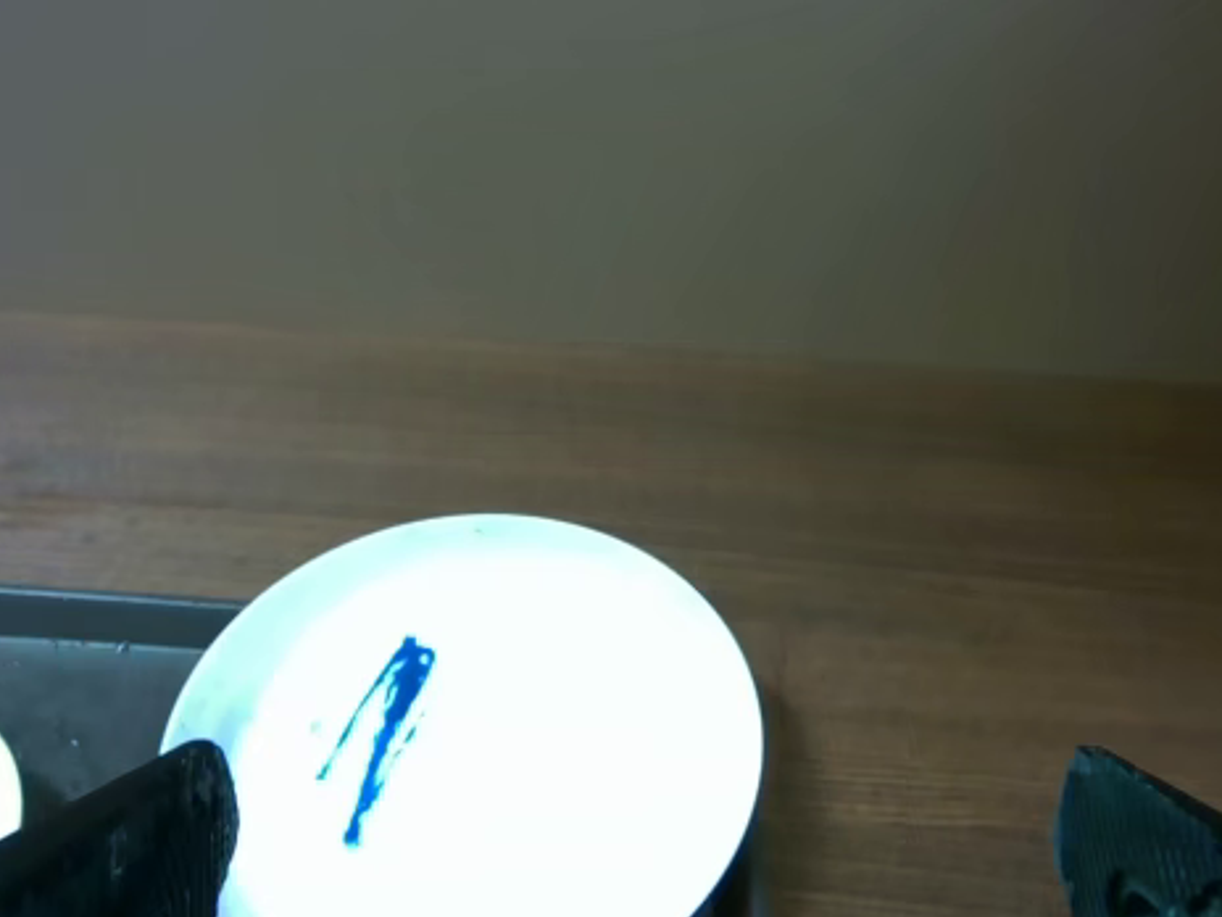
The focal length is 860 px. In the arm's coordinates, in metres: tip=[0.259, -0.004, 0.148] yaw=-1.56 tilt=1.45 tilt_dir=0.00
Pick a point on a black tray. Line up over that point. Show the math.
Black tray: pixel (59, 660)
Where the gripper would land: below the picture
Gap right in the picture ~ -0.211 m
Gap up in the picture ~ 0.172 m
Picture right, in the arm's axes = (cos(yaw), sin(yaw)) = (cos(-1.56), sin(-1.56)) = (0.011, -1.000)
Picture up, in the arm's axes = (-sin(yaw), cos(yaw)) = (1.000, 0.011)
Move = gap right * picture right + gap up * picture up = -0.211 * (0.011, -1.000) + 0.172 * (1.000, 0.011) = (0.170, 0.213) m
Target = tip + move = (0.259, -0.004) + (0.170, 0.213) = (0.429, 0.209) m
Length of the move = sqrt(0.170**2 + 0.213**2) = 0.273 m
Lined up before moving (within 0.02 m)? 0.273 >= 0.02, so no
